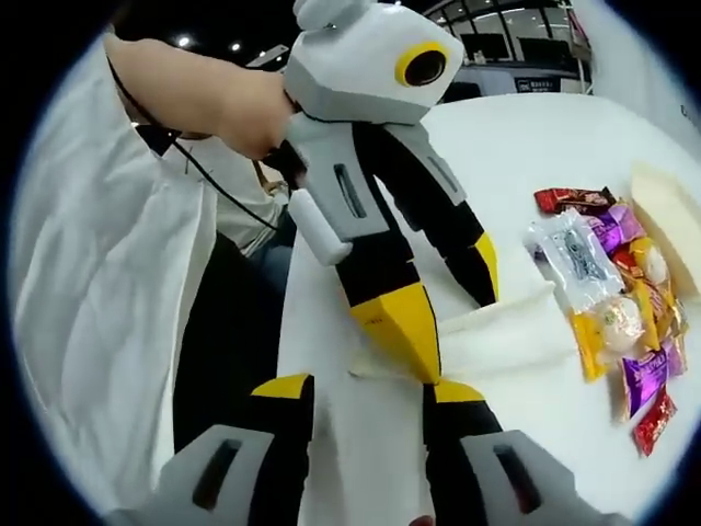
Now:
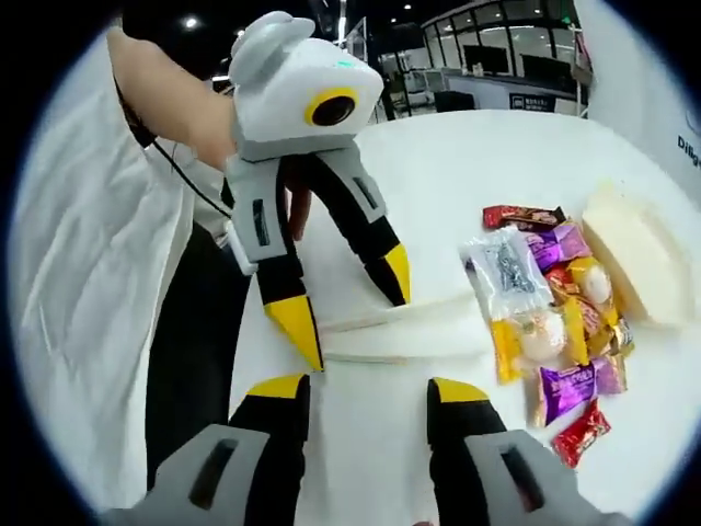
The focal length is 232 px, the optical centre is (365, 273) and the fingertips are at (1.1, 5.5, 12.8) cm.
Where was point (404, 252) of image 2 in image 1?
[489, 241]
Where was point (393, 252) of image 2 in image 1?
[482, 240]
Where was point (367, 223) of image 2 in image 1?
[452, 206]
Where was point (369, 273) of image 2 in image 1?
[451, 269]
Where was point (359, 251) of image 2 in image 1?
[438, 243]
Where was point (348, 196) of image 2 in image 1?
[428, 177]
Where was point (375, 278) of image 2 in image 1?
[458, 275]
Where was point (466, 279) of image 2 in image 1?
[537, 271]
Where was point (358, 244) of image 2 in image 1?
[437, 236]
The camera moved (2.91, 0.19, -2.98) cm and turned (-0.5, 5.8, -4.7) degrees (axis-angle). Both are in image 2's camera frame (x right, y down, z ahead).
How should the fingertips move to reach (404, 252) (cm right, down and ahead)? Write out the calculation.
In image 1: (489, 241)
Lens distortion: too large to triangulate
Estimated depth ≈ 16.4 cm
Right of the camera = (x − centre x) × depth / focal length = (404 − 365) × 16.4 / 232 = 2.8 cm
Down from the camera = (y − centre y) × depth / focal length = (252 − 273) × 16.4 / 232 = -1.5 cm
Offset = (right, down, depth) − fingertips = (2.8, -1.5, 16.4) − (1.1, 5.5, 12.8) = (1.7, -7.0, 3.6) cm
Between the fingers? no
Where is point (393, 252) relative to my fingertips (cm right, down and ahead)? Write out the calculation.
In image 1: (482, 240)
Lens distortion: too large to triangulate
Estimated depth ≈ 15.8 cm
Right of the camera = (x − centre x) × depth / focal length = (393 − 365) × 15.8 / 232 = 1.9 cm
Down from the camera = (y − centre y) × depth / focal length = (252 − 273) × 15.8 / 232 = -1.4 cm
Offset = (right, down, depth) − fingertips = (1.9, -1.4, 15.8) − (1.1, 5.5, 12.8) = (0.8, -6.9, 3.0) cm
Between the fingers? no
